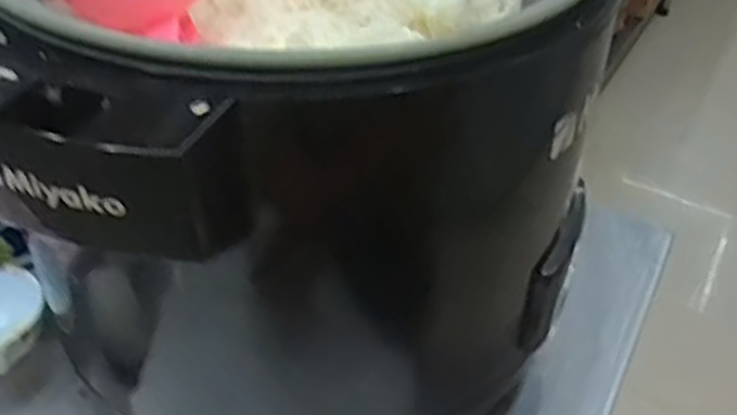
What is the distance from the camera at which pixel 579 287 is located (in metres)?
0.746

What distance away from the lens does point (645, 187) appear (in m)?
2.690

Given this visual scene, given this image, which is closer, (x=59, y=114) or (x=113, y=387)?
(x=59, y=114)

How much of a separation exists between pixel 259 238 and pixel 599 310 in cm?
40.2

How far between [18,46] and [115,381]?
248mm

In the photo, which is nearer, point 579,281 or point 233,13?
point 233,13

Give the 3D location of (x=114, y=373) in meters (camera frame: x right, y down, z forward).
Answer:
(-0.162, 0.106, 0.518)

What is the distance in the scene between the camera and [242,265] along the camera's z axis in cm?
47.4

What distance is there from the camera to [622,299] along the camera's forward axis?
721 mm

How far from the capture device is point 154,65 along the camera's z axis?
0.337 metres

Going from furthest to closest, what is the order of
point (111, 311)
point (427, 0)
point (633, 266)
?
1. point (633, 266)
2. point (111, 311)
3. point (427, 0)

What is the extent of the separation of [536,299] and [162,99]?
0.908 feet

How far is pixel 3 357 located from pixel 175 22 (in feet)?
0.883

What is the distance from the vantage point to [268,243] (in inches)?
18.63

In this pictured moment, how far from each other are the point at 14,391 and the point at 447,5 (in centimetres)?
42.9

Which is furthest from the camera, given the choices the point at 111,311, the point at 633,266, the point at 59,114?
the point at 633,266

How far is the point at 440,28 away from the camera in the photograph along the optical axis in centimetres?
45.4

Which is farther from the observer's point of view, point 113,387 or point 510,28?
point 113,387

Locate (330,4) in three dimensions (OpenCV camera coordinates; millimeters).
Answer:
(-24, -132, 522)

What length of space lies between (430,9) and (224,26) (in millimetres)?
151

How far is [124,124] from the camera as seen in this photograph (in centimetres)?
33.7

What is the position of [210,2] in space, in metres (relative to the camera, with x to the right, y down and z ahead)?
(-0.111, -0.144, 0.570)

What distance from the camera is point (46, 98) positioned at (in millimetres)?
332
